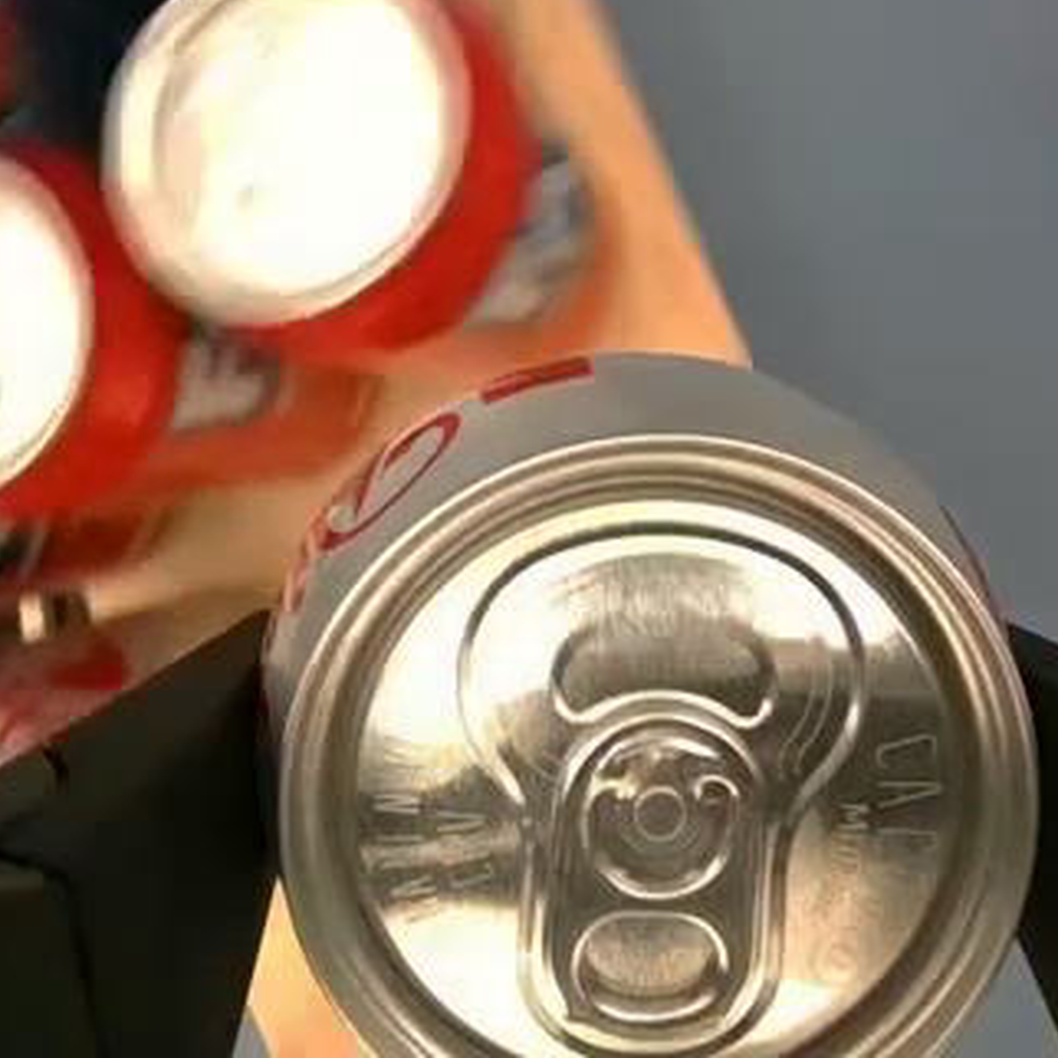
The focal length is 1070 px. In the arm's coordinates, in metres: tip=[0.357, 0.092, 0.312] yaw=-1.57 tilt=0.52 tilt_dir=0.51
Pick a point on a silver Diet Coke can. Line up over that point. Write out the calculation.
Silver Diet Coke can: pixel (648, 744)
Going straight down, the gripper lands at: (623, 662)
Error right in the image ≈ 0.006 m
Error up in the image ≈ -0.006 m
Image right, in the arm's axes = (cos(yaw), sin(yaw)) = (cos(-1.57), sin(-1.57)) = (0.001, -1.000)
Image up, in the arm's axes = (-sin(yaw), cos(yaw)) = (1.000, 0.001)
Move = error right · image right + error up · image up = 0.006 · (0.001, -1.000) + (-0.006) · (1.000, 0.001) = (-0.006, -0.006) m
Target = tip + move = (0.357, 0.092) + (-0.006, -0.006) = (0.351, 0.086) m
Length of the move = √((-0.006)² + (-0.006)²) = 0.008 m
Lined up before moving (within 0.02 m)? 0.008 < 0.02, so yes
